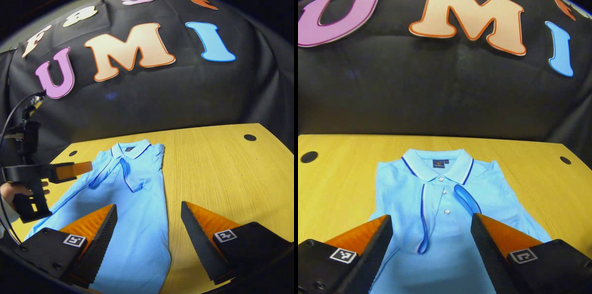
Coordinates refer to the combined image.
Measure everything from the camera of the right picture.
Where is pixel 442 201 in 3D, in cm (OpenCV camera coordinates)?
(-0.3, 10.8, 25.9)

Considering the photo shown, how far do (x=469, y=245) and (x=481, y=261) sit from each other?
3.5 centimetres

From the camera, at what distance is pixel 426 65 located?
1.115ft

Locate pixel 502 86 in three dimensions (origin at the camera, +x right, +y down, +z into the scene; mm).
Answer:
(167, -199, 399)

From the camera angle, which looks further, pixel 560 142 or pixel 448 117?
pixel 560 142

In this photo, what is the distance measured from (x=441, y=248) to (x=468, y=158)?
0.790ft

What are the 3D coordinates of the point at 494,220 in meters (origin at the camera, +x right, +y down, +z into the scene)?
(0.048, 0.078, 0.127)

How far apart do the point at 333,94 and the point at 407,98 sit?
21.0cm

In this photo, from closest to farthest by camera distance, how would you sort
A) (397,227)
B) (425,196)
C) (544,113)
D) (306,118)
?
(397,227) → (425,196) → (306,118) → (544,113)

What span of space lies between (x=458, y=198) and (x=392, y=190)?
0.118 meters

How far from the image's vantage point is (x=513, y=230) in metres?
0.106

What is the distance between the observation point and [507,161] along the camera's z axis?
0.377 m

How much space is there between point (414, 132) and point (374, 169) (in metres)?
0.180

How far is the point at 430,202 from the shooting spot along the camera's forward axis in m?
0.254

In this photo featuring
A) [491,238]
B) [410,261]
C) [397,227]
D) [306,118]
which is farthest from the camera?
[306,118]

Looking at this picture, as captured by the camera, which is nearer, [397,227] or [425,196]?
[397,227]

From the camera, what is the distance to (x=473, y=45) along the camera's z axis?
32.1cm

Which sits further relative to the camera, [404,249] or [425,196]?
[425,196]

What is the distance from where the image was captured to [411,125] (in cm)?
42.1

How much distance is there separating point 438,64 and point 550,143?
508 mm

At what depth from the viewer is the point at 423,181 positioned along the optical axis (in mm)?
293

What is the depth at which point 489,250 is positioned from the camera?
8.8 centimetres

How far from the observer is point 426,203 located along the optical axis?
250mm
